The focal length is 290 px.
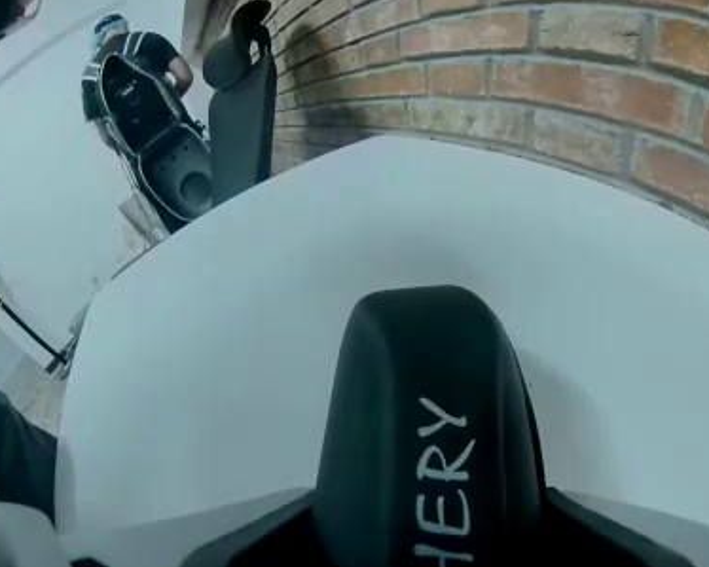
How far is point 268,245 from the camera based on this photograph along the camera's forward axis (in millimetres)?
319

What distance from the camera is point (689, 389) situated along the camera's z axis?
79mm

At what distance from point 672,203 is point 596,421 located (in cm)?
26.9

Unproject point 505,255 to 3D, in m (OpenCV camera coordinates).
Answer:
(0.112, -0.026, 0.201)

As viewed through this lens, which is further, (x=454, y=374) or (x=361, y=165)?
(x=361, y=165)

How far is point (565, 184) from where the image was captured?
262 millimetres

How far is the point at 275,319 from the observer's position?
0.22 metres

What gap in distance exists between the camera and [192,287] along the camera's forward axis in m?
0.31

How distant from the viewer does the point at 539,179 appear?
28.4cm

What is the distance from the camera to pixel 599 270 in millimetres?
162

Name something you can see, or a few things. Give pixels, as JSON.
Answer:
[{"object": "glasses case", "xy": [431, 437]}]

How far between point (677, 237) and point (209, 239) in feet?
1.72

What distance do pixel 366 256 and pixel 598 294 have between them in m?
0.18

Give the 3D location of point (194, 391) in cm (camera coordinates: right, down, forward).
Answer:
(-11.7, 7.0, 19.2)

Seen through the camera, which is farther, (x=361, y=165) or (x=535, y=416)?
(x=361, y=165)

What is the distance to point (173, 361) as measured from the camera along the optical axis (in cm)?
22.5

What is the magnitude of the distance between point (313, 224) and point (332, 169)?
0.18 meters

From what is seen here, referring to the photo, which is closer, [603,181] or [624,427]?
[624,427]
